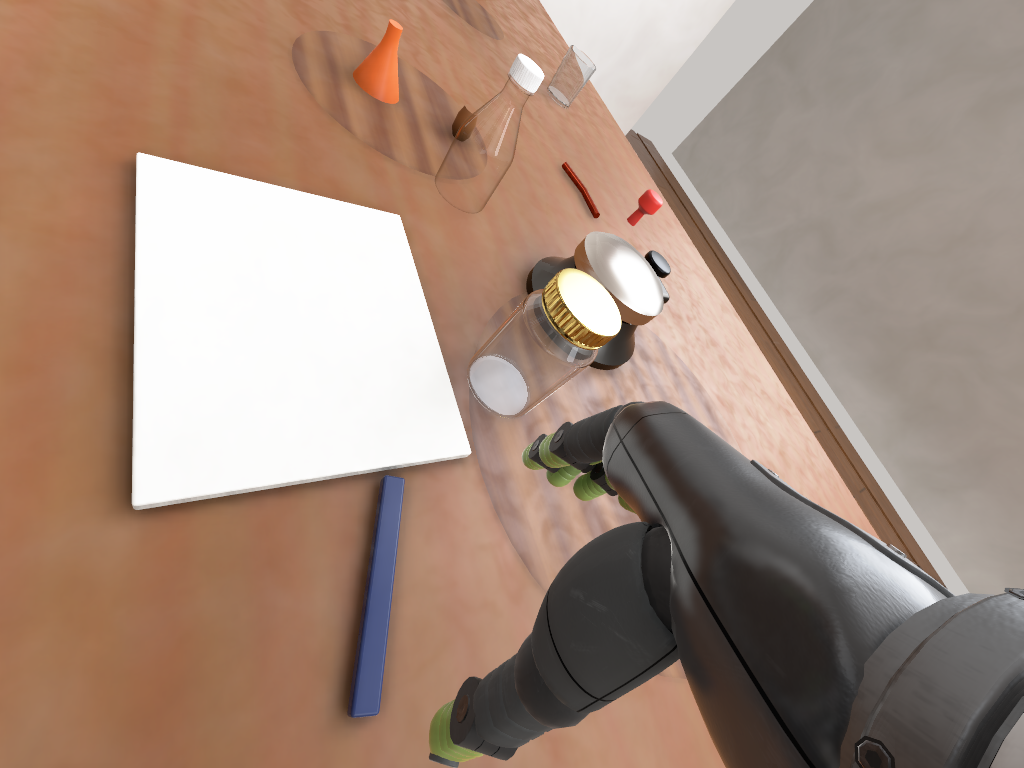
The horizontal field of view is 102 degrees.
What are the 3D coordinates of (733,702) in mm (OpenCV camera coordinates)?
(34, 48, 63)

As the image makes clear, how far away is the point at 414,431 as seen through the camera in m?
0.309

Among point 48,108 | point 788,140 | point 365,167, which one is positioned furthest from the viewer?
point 788,140

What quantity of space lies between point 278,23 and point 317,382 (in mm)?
487

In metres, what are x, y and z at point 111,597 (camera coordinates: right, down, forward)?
(-0.186, 0.099, 0.192)

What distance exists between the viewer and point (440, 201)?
0.489m

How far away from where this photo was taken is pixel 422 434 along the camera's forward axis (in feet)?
1.022

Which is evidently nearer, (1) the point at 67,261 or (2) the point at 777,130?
(1) the point at 67,261

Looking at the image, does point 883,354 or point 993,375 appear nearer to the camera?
point 993,375

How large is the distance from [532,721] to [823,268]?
4515 millimetres

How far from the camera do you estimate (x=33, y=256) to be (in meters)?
0.240

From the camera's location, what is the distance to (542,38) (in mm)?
1118

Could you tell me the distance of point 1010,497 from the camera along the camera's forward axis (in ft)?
9.171

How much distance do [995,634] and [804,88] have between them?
5121 mm

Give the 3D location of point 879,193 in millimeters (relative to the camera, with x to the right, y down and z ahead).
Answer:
(2911, -1509, 3274)

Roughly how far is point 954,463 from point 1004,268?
1.376m

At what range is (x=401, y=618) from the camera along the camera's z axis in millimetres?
253

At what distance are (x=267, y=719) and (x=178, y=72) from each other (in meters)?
0.502

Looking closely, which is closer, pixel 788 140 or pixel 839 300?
pixel 839 300

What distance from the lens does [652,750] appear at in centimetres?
30.0

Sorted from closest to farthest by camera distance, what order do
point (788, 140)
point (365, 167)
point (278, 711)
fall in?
point (278, 711) → point (365, 167) → point (788, 140)

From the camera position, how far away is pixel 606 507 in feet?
1.286

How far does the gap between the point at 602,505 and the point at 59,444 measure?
372 millimetres
